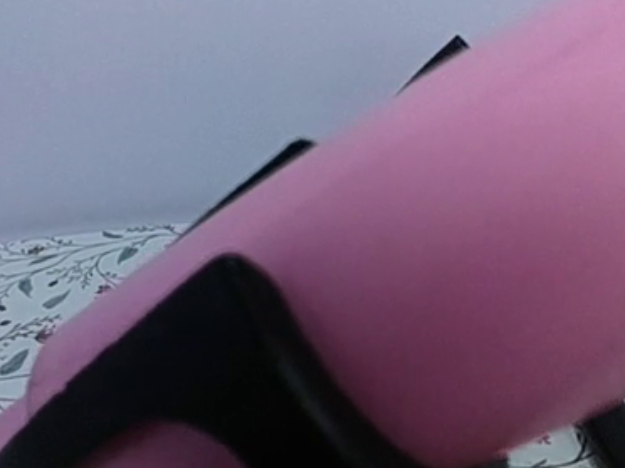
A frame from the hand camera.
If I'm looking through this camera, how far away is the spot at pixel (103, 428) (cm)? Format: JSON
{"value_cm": 5.0}

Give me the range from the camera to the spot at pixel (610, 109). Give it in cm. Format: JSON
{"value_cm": 3.9}

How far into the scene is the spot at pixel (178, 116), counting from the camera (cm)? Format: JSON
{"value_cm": 54.8}

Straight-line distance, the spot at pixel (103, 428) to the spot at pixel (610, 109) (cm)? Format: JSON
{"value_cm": 5.2}

